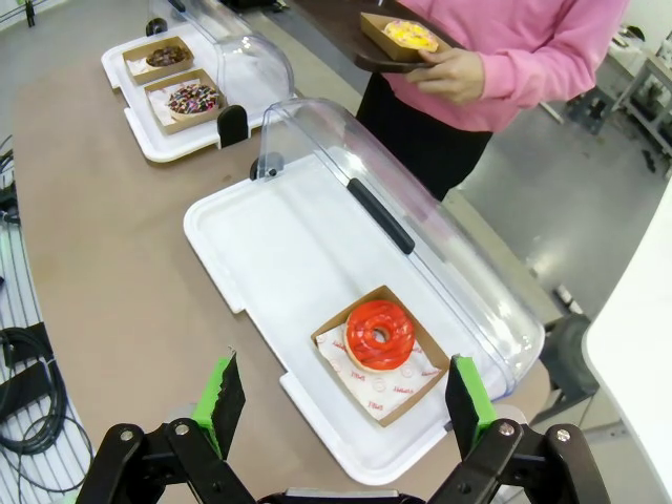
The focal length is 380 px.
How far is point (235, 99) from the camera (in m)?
0.645
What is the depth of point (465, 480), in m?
0.072
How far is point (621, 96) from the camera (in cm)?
317.5
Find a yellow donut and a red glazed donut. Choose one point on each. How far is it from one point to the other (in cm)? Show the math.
Yellow donut: at (412, 36), depth ~ 46.3 cm
Red glazed donut: at (372, 354), depth ~ 46.0 cm
Difference across the image ~ 43.7 cm
Depth difference = 46.3 - 46.0 = 0.3 cm
Straight-line distance = sqrt(difference across the image**2 + depth difference**2) = sqrt(43.7**2 + 0.3**2) = 43.7 cm
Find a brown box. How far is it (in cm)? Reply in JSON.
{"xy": [433, 351], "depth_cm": 48.4}
